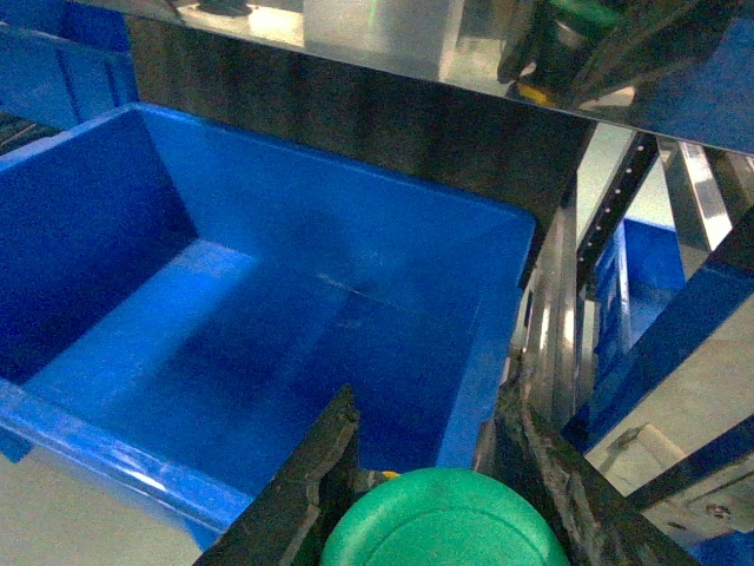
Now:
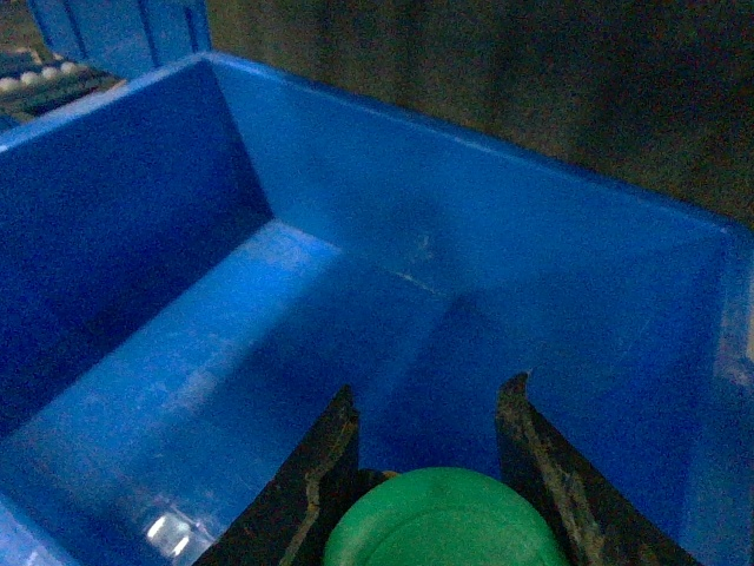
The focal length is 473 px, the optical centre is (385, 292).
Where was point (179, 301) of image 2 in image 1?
[121, 307]
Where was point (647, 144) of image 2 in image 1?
[463, 162]
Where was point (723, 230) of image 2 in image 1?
[514, 215]
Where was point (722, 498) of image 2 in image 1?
[491, 359]
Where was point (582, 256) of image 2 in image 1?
[435, 244]
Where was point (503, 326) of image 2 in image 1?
[390, 306]
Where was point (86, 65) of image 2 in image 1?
[1, 112]
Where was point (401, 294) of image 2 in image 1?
[309, 289]
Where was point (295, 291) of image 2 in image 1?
[221, 293]
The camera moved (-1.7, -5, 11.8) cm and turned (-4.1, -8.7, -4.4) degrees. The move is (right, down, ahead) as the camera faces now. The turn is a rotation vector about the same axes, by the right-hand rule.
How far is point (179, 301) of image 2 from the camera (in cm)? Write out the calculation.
Same point in image 1: (121, 307)
Lens distortion: small
Without the rotation = (121, 307) rotated by (4.1, 8.7, 4.4) degrees = (209, 257)
Shift in y = 257 − 301 = -44 px
Pixels from centre = 257 − 292 = -35 px
Depth = (focal length × move down − pixels from centre × move ahead) ÷ shift = (473 × (-5) − (-35) × 11.8) ÷ (-44) = (-2365 − (-413)) ÷ (-44) = -1952 ÷ (-44) = 44.4 cm
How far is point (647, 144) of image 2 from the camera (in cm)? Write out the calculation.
Same point in image 1: (463, 162)
Lens distortion: small
Without the rotation = (463, 162) rotated by (4.1, 8.7, 4.4) degrees = (554, 128)
Shift in x = 554 − 647 = -93 px
Pixels from centre = 554 − 385 = 169 px
Depth = (focal length × move right − pixels from centre × move ahead) ÷ shift = (473 × (-1.7) − 169 × 11.8) ÷ (-93) = (-804.1 − 1994.2) ÷ (-93) = -2798.3 ÷ (-93) = 30.1 cm
